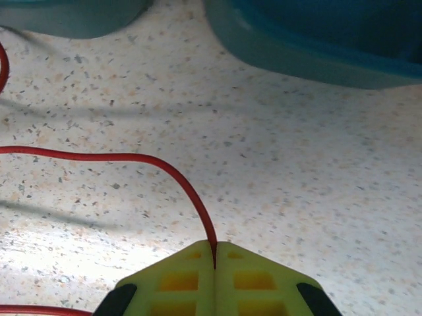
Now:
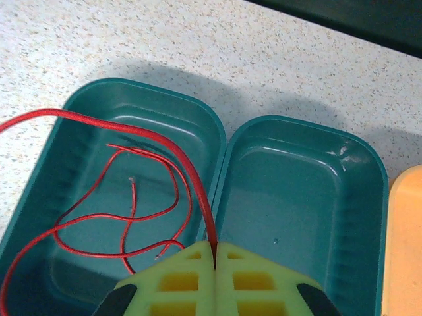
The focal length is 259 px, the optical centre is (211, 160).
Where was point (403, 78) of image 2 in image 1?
out of view
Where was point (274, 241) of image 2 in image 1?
out of view
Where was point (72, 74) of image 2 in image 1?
out of view
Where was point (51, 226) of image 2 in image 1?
out of view
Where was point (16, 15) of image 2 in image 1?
out of view
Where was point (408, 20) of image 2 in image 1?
out of view
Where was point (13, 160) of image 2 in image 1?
out of view
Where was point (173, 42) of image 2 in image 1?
out of view
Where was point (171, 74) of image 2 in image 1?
out of view
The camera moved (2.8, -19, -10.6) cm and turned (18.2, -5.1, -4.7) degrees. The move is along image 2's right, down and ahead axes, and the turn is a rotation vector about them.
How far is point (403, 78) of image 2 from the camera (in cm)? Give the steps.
Same point in image 1: out of view, so can't triangulate
Depth: about 35.9 cm
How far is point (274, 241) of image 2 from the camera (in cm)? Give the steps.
Same point in image 1: out of view, so can't triangulate
Depth: about 29.2 cm
